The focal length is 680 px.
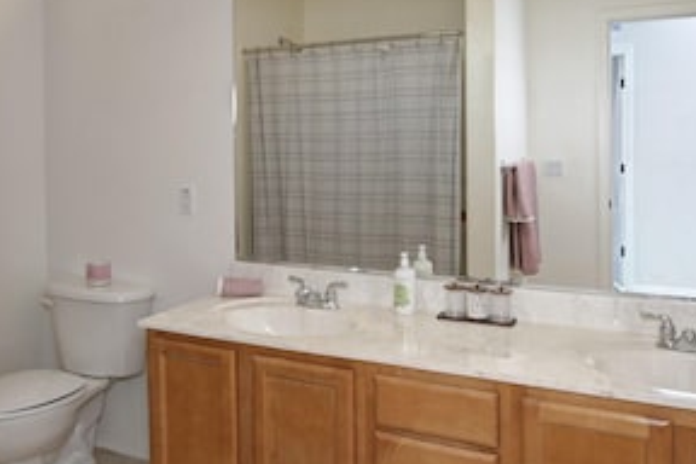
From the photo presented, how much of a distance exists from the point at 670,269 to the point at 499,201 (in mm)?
549

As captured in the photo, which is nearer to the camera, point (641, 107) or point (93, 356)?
point (641, 107)

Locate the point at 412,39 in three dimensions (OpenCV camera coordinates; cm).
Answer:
(23, -72, 249)

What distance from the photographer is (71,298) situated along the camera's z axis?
2.99m

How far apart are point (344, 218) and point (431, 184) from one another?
386 mm

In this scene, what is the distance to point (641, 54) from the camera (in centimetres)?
218

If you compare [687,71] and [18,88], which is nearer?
[687,71]

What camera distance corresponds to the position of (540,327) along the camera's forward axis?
7.69 ft

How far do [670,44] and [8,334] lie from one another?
296cm

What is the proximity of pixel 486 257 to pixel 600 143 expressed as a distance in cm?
53

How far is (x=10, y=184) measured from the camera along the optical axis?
122 inches

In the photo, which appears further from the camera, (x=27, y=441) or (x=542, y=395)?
(x=27, y=441)

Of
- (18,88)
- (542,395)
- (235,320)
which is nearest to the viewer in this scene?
(542,395)

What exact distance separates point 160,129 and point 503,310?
1.62 metres

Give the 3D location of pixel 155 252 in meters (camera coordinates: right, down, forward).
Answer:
(-0.87, 0.08, 3.04)

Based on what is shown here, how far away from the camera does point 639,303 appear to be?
89.0 inches

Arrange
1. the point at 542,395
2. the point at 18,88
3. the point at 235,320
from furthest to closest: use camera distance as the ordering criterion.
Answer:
the point at 18,88, the point at 235,320, the point at 542,395

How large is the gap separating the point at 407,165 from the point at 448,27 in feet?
1.72

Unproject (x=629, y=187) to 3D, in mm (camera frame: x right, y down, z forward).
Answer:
(885, -156, 2268)

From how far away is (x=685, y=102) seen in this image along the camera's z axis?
216 centimetres

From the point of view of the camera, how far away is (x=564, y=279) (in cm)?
235

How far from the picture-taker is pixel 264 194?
282 centimetres

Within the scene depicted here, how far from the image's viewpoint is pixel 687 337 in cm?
211
